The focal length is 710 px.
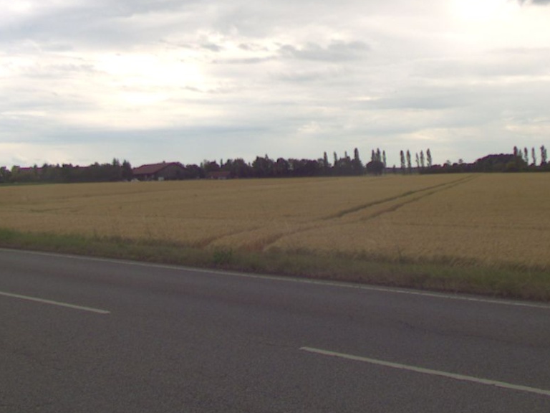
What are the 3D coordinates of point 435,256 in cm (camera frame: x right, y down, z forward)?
(321, 97, 1456)

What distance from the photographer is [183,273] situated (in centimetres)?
1280

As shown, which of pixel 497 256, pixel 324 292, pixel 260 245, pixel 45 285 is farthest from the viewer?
pixel 260 245

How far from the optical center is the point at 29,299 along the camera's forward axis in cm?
983

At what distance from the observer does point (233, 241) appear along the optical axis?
19463 millimetres

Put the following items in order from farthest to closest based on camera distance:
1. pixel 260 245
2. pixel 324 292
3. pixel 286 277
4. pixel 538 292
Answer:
pixel 260 245, pixel 286 277, pixel 324 292, pixel 538 292

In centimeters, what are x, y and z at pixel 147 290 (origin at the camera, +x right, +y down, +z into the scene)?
(-187, 119, 1044)

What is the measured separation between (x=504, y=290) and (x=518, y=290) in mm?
198

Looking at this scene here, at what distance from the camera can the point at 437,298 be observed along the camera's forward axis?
31.7 feet

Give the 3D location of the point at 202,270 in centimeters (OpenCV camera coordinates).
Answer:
(-137, 115, 1338)

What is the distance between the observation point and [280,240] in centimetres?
2157

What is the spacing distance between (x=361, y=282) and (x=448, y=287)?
1.41m

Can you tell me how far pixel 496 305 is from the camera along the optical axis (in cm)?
904

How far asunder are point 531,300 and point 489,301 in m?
0.53

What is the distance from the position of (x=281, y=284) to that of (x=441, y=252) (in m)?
5.35

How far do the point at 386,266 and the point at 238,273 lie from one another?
2629mm

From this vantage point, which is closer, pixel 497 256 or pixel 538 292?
pixel 538 292

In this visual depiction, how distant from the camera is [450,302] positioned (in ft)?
30.7

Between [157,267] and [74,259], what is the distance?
8.58 ft

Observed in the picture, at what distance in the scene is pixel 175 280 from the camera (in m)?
11.7

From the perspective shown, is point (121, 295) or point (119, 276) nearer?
point (121, 295)

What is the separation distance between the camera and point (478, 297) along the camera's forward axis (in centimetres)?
985

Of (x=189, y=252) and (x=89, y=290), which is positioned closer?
(x=89, y=290)
